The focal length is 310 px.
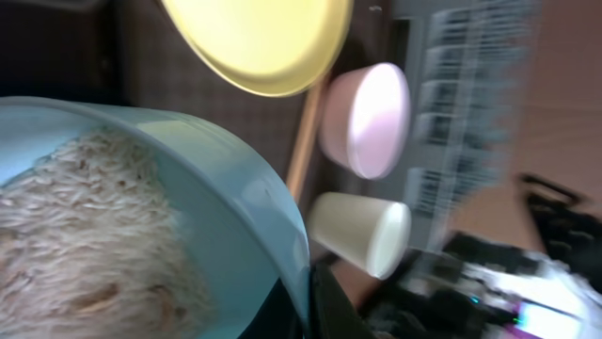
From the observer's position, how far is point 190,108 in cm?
20.5

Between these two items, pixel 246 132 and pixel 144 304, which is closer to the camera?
pixel 144 304

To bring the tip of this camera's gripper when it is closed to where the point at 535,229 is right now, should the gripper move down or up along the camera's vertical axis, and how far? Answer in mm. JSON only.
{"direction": "down", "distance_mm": 33}

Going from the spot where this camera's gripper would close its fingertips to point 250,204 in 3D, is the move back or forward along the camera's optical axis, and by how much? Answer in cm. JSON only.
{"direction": "back", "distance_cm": 2.7}

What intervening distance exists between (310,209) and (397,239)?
0.316 feet

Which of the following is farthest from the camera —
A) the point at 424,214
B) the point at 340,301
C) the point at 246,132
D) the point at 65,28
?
the point at 424,214

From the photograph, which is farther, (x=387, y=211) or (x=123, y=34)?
(x=387, y=211)

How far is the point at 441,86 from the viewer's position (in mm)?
367

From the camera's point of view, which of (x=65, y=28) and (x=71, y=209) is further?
(x=65, y=28)

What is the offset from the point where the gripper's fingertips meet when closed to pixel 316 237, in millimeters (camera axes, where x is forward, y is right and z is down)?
(241, 15, 40)

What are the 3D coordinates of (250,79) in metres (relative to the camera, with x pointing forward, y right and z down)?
(0.229, -0.040, -0.068)

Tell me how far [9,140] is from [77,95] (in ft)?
0.269

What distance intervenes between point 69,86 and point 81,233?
9.0 cm

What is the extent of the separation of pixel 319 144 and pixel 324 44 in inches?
3.89

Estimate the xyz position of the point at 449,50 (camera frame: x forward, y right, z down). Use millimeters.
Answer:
(356, 171, -141)

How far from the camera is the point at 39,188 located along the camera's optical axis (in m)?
0.098

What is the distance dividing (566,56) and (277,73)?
2.859ft

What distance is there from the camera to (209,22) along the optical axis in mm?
200

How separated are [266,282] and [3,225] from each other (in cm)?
8.9

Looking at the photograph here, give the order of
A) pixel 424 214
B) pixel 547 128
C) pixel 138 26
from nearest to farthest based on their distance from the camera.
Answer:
1. pixel 138 26
2. pixel 424 214
3. pixel 547 128

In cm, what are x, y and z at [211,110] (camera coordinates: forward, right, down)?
(21.7, -6.6, -4.3)

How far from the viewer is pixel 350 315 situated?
0.200 feet

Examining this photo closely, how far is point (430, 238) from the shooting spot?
0.402 meters

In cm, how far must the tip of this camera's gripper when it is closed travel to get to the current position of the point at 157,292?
6.2

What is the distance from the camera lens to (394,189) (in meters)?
0.422

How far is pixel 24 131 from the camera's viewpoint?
0.283 ft

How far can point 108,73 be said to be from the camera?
0.165m
